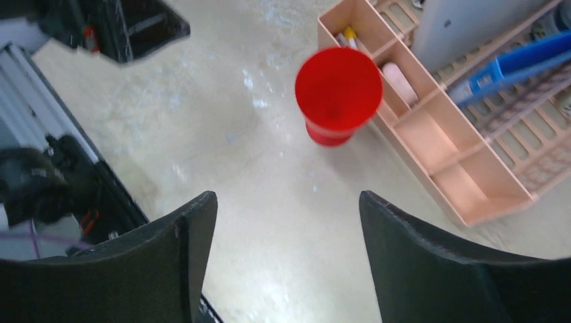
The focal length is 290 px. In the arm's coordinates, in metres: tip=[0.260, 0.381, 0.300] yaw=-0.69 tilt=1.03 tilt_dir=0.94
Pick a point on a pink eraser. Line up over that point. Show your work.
Pink eraser: at (391, 70)
Where the gripper would land: (309, 201)
Gap right in the image ≈ 0.112 m
Gap up in the image ≈ 0.168 m
Image right, in the arm's axes = (cos(yaw), sin(yaw)) = (cos(-0.69), sin(-0.69)) = (0.771, -0.637)
Image up, in the arm's axes = (-sin(yaw), cos(yaw)) = (0.637, 0.771)
Move = gap right · image right + gap up · image up = 0.112 · (0.771, -0.637) + 0.168 · (0.637, 0.771) = (0.193, 0.058) m
New position = tip + move = (0.260, 0.381) + (0.193, 0.058) = (0.453, 0.439) m
Distance to move = √(0.193² + 0.058²) = 0.202 m
Lined up before moving (within 0.02 m)? 0.202 ≥ 0.02, so no
